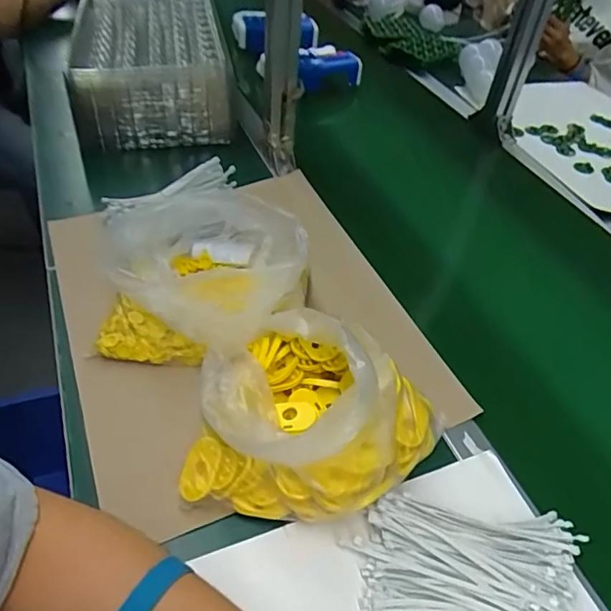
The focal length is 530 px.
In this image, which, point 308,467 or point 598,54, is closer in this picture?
point 308,467

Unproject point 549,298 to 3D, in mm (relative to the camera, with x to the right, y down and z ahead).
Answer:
(503, -14, 1083)

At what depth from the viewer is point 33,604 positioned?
371mm

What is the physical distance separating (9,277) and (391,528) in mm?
1448

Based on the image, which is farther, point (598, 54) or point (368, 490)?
point (598, 54)

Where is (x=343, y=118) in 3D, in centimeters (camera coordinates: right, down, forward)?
(8.4, -40.9, 115.2)

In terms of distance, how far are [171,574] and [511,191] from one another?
97.6 centimetres

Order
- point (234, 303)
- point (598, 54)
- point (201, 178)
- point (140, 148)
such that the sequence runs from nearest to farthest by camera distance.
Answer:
point (234, 303)
point (201, 178)
point (140, 148)
point (598, 54)

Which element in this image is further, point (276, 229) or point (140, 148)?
point (140, 148)

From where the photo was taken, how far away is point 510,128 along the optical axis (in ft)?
3.36

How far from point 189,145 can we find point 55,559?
25.98 inches

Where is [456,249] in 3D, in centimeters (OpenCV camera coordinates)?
(34.7, -12.9, 120.8)

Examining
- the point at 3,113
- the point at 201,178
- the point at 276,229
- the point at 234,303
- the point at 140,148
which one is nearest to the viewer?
the point at 234,303

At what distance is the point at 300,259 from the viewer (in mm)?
551

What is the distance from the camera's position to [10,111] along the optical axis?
1170 millimetres

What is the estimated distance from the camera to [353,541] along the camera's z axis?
442 millimetres

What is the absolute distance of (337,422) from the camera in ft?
1.32

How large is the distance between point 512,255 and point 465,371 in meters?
0.28

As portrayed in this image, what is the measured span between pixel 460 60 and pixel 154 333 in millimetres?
1072

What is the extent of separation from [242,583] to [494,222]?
0.92m

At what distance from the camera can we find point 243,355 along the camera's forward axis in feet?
1.78

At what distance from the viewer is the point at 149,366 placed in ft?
1.86

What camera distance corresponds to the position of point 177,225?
650mm
